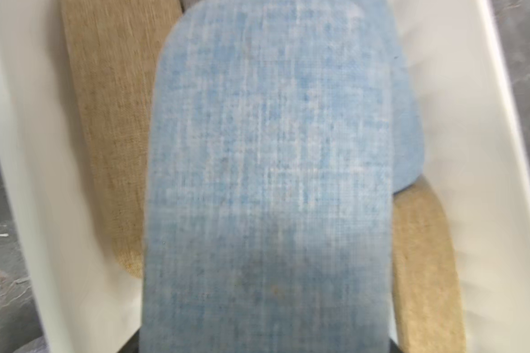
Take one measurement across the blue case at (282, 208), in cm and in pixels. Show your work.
Real span ~ 5.6 cm
Opposite edges: (146, 205), (391, 211)
Apparent span = sqrt((391 - 146)**2 + (211 - 205)**2) = 245 px
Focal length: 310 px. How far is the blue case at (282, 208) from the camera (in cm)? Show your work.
Distance = focal length * real span / apparent span = 310 * 5.6 / 245 = 7.1 cm
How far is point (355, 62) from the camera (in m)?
0.071
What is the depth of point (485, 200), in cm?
19.8
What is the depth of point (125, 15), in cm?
15.2
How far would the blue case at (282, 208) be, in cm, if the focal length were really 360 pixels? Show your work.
Distance = focal length * real span / apparent span = 360 * 5.6 / 245 = 8.2 cm
